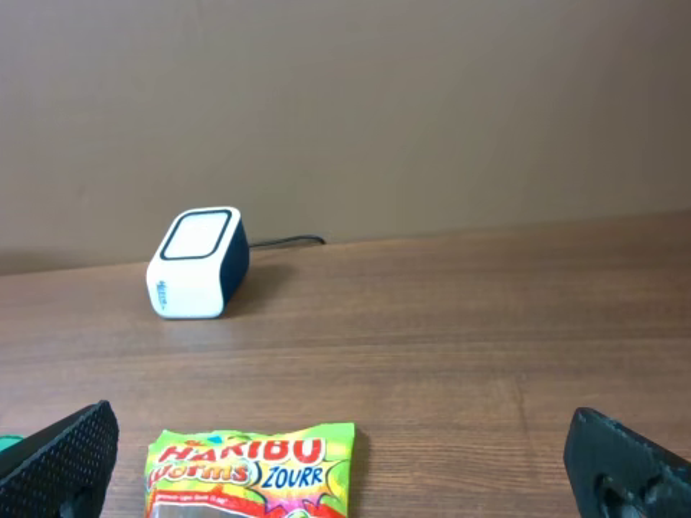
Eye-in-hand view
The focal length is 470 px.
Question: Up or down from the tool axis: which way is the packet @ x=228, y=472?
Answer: down

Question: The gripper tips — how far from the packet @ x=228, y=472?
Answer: 21.6 cm

